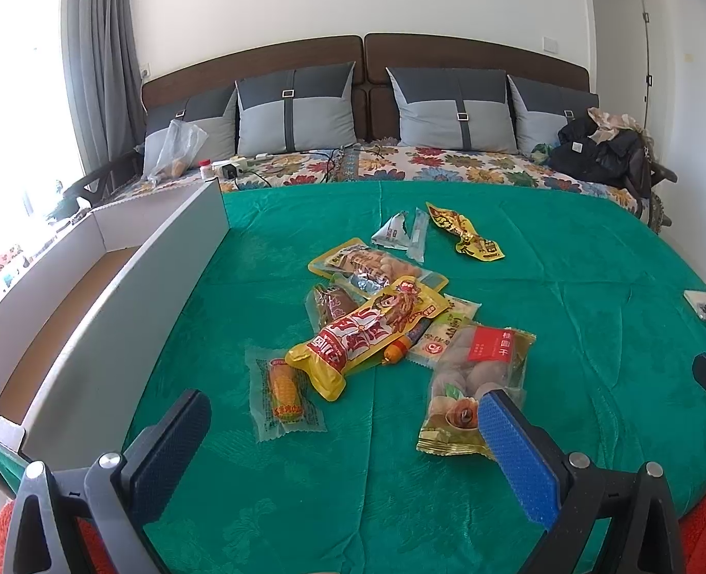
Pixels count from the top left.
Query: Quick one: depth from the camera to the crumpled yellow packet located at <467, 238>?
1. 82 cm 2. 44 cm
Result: 2
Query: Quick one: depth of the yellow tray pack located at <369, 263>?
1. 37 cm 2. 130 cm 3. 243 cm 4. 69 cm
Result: 1
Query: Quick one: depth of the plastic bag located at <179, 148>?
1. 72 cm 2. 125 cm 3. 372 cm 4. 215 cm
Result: 2
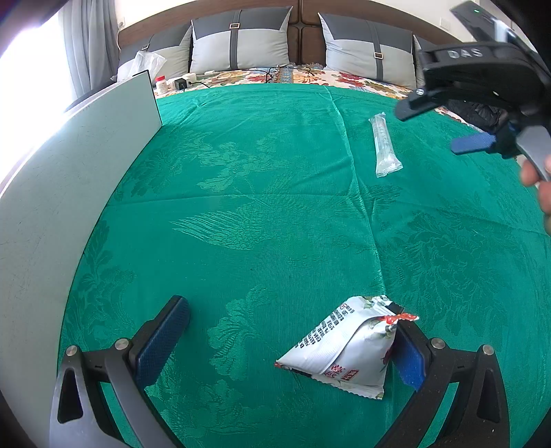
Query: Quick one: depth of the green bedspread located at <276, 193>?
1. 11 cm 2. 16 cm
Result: 2
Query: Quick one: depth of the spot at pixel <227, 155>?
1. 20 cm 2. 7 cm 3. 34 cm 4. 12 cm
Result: 1
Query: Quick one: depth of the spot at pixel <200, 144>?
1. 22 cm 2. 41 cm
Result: 1
